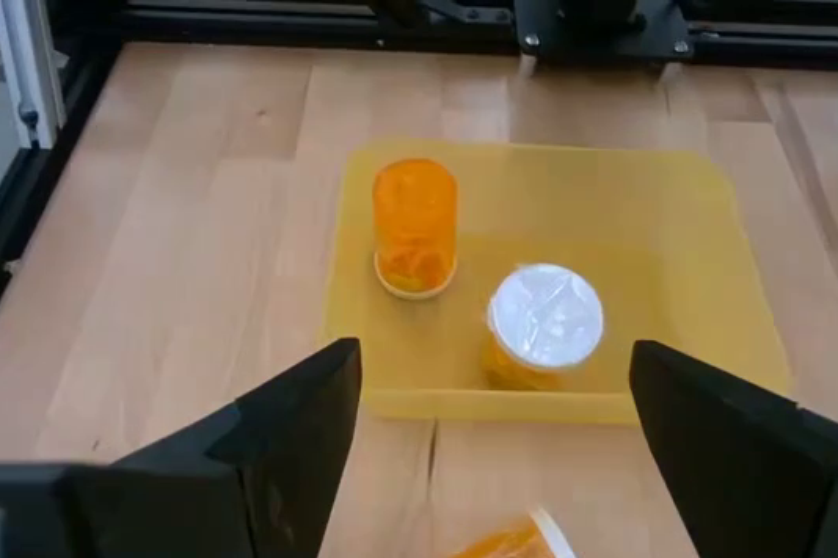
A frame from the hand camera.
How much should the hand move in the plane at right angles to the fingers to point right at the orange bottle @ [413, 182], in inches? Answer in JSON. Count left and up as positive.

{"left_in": 1.0, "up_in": 0.6}

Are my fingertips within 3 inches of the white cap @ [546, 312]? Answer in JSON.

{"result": false}

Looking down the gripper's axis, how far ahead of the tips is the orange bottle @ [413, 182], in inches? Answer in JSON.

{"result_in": 5.6}

